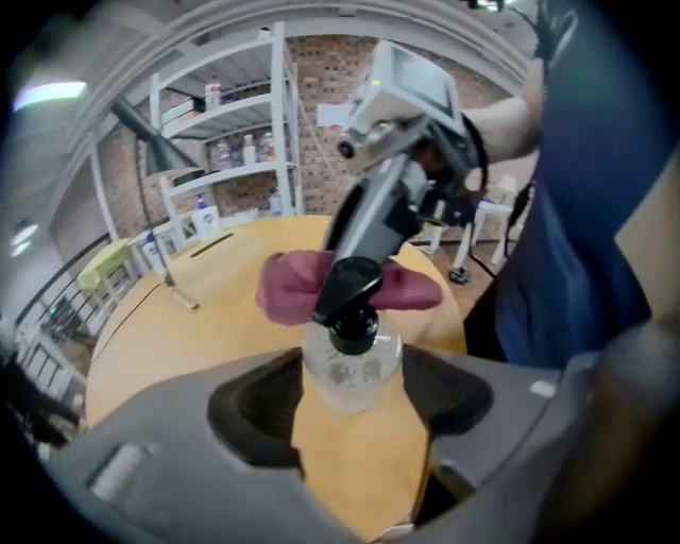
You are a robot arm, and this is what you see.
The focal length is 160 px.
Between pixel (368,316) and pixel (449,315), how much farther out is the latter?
15 centimeters

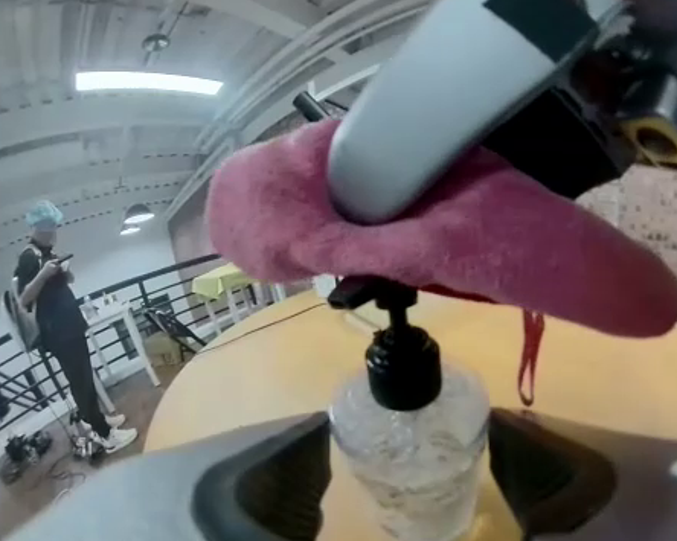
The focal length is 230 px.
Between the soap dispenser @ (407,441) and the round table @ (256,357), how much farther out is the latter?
31 centimeters

